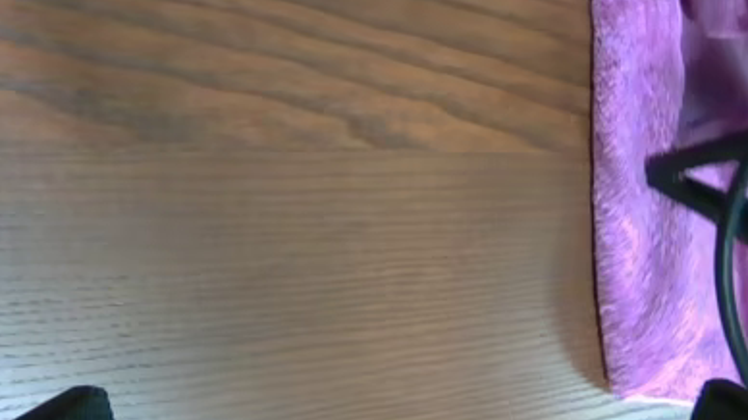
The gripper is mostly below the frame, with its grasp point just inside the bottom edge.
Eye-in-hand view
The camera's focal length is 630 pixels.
**Question:** How much more forward travel do the fingers need to be level with the cloth at <641, 249>? Give it in inches. Format: JSON
**Answer:** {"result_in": 8.4}

**Question:** Tell me the sideways offset of the cloth at <641, 249> relative to the end effector. Give it in inches. Format: JSON Count left as positive.
**Answer:** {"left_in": -5.2}

